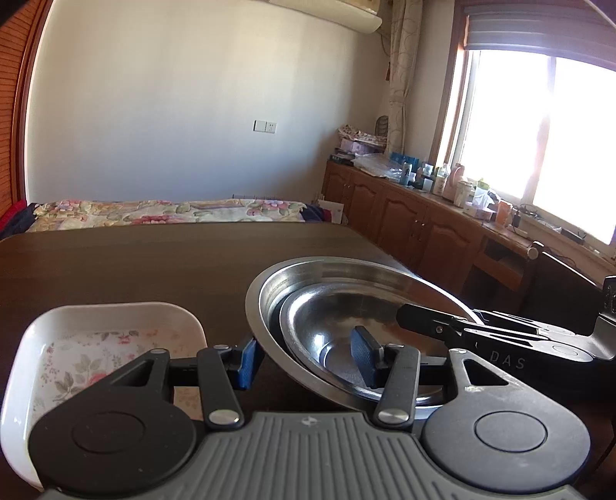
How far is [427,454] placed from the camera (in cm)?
4.9

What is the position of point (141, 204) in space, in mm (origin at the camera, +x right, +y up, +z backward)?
(-818, 314, -1199)

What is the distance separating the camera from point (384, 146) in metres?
2.053

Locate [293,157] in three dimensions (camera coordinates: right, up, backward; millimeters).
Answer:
(-127, 883, -2157)

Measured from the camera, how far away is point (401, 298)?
0.220m

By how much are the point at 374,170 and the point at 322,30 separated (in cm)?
127.4

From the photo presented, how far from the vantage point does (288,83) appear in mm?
1839

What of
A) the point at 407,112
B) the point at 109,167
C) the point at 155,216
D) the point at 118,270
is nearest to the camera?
the point at 118,270

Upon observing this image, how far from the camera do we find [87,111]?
50.92 inches

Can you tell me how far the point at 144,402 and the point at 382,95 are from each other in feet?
8.886

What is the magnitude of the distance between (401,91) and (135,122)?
194.1 centimetres

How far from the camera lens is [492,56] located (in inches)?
49.64

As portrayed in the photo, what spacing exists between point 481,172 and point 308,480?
2014 mm

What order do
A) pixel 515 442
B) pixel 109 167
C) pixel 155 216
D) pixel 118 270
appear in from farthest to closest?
pixel 109 167, pixel 155 216, pixel 118 270, pixel 515 442

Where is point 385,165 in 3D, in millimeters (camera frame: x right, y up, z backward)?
(508, 695, -1807)

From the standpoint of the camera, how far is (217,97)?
1.692 metres

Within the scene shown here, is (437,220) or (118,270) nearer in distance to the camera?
(118,270)

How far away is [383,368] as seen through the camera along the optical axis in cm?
9.6

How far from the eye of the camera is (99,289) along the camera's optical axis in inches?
9.51

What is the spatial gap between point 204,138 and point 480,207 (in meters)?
1.816

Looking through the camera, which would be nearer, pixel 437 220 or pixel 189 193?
pixel 437 220

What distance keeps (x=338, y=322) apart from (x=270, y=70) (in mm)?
2163

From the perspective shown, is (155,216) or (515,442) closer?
(515,442)
